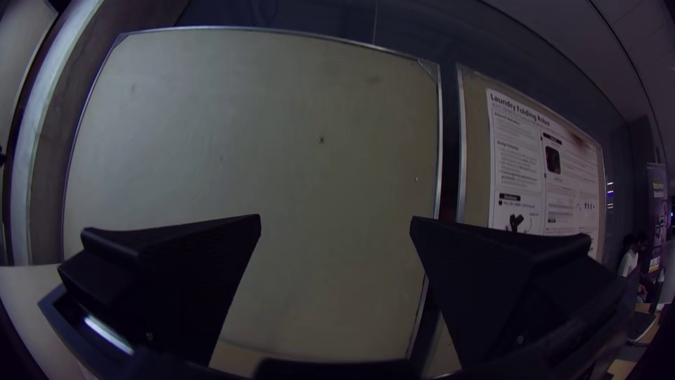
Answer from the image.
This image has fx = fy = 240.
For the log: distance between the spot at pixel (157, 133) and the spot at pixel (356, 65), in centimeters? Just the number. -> 72.3
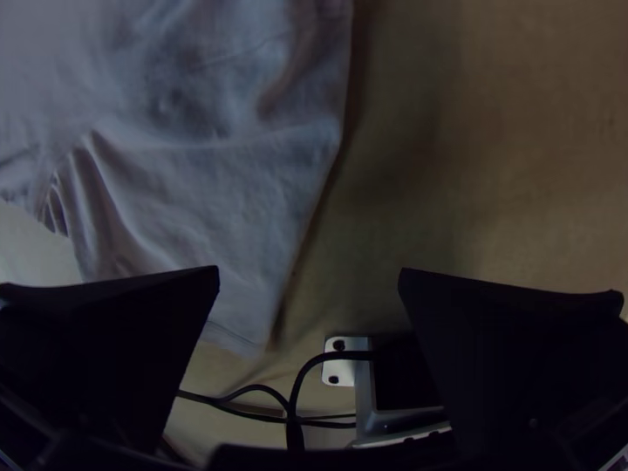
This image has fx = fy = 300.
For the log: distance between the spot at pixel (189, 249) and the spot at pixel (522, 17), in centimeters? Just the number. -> 20.6
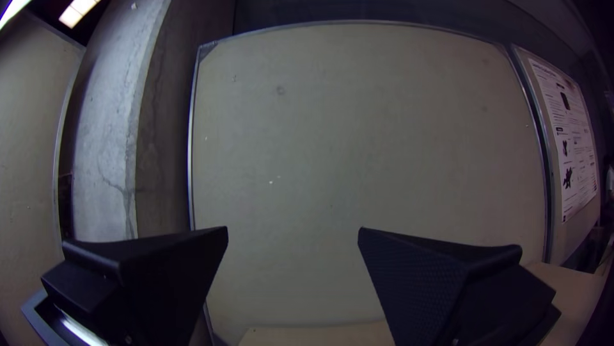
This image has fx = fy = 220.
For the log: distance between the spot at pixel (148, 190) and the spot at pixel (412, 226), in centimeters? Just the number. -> 77.0
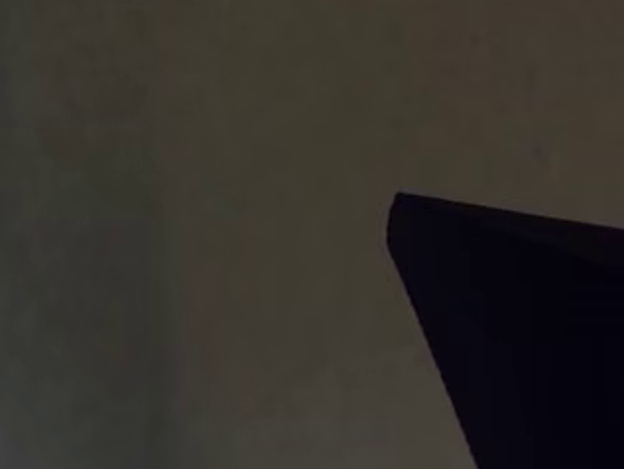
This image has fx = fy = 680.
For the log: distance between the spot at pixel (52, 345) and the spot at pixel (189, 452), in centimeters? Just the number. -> 7.4
